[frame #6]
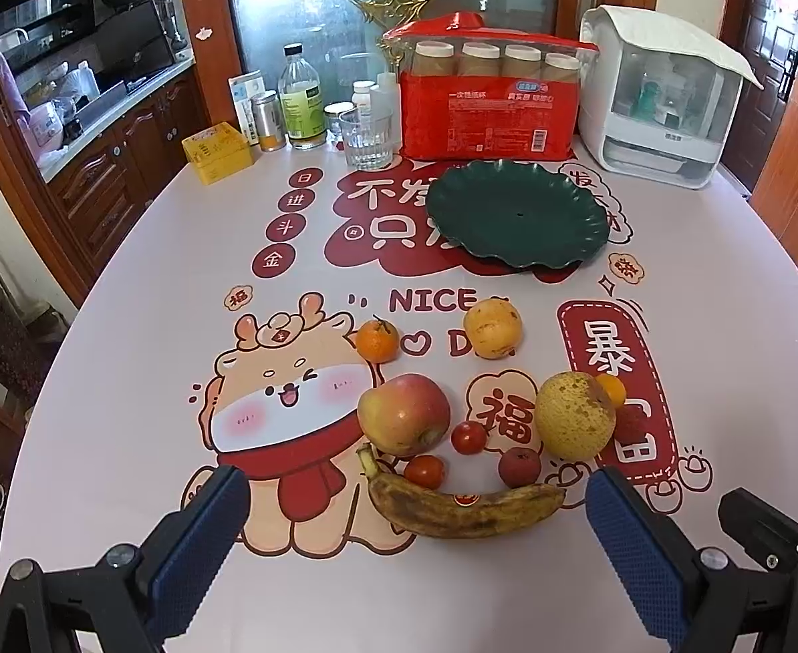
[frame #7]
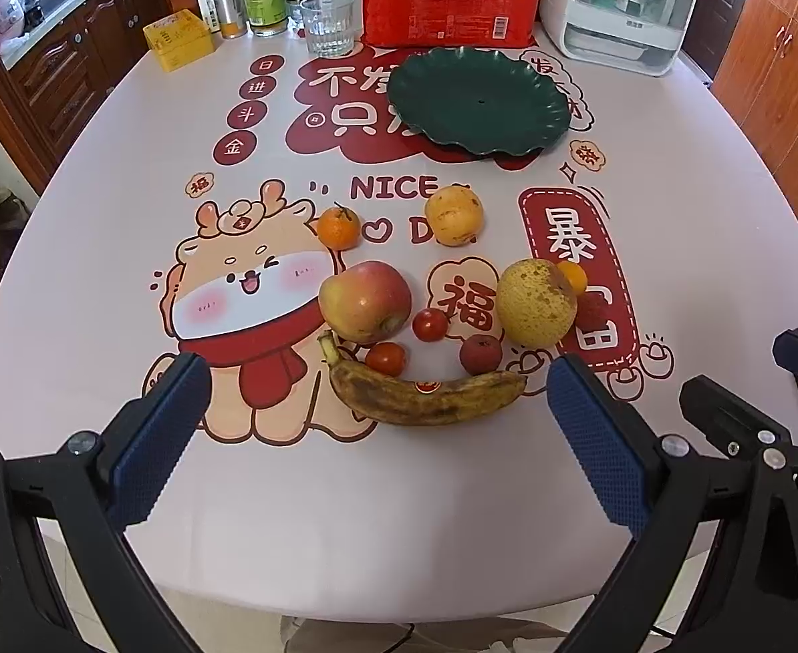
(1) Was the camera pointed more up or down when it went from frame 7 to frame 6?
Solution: up
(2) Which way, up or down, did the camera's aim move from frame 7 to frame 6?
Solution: up
